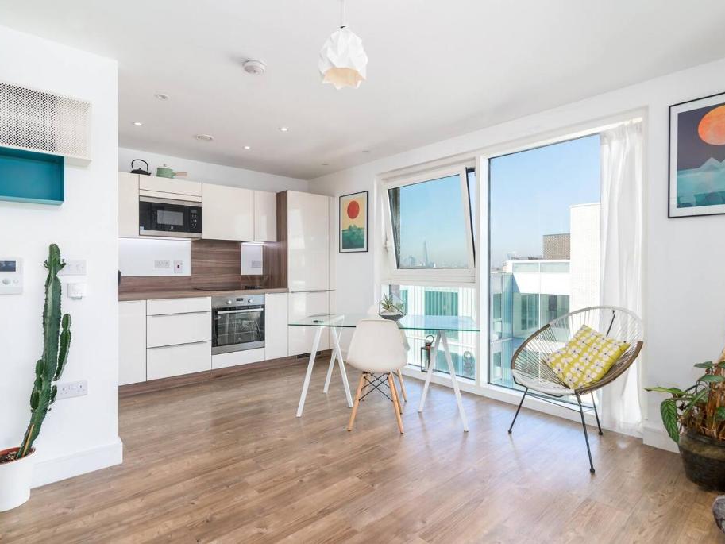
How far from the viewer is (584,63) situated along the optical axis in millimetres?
2541

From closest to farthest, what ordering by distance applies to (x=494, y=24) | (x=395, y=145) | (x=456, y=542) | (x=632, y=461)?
(x=456, y=542)
(x=494, y=24)
(x=632, y=461)
(x=395, y=145)

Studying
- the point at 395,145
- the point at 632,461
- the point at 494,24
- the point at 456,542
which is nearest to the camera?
the point at 456,542

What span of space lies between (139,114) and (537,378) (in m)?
3.85

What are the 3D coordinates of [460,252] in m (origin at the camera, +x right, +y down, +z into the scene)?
(1.03, -0.21, 4.16)

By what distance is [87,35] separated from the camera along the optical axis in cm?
213

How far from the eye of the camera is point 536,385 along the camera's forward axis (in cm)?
272

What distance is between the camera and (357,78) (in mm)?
1664

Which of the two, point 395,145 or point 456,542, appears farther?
point 395,145

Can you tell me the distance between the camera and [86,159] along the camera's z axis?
7.07 feet

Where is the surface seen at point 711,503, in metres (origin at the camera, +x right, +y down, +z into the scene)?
(1.82, 1.21, 2.09)

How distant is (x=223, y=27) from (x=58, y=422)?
8.06 ft

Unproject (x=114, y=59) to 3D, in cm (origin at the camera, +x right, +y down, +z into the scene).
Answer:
(-156, -133, 239)

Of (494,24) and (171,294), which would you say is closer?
(494,24)

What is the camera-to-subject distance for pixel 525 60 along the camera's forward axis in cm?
249

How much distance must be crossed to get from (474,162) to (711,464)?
9.41ft

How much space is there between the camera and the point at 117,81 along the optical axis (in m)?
2.45

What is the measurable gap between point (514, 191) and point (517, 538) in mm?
2863

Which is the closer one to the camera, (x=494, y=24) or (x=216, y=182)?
(x=494, y=24)

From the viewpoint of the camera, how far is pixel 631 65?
257 cm

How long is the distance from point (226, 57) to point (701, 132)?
303 centimetres

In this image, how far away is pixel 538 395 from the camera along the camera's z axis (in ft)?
11.5

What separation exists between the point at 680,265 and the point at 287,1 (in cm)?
289
